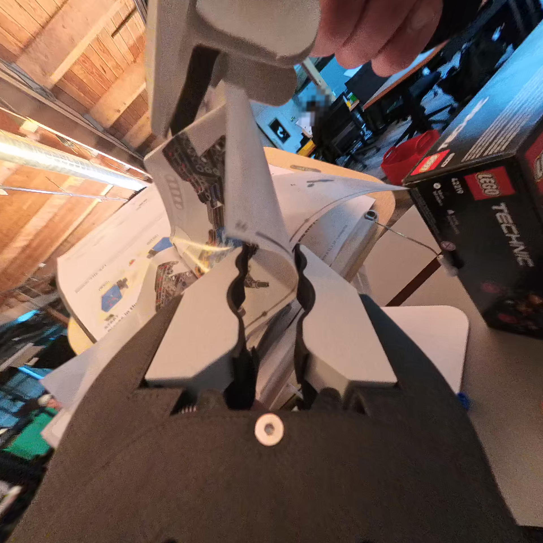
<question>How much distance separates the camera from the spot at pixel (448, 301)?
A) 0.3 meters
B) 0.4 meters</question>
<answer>A)</answer>
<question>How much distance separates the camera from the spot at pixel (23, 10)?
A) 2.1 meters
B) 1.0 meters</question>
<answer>A)</answer>
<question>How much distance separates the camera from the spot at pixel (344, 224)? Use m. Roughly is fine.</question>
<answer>0.2 meters</answer>
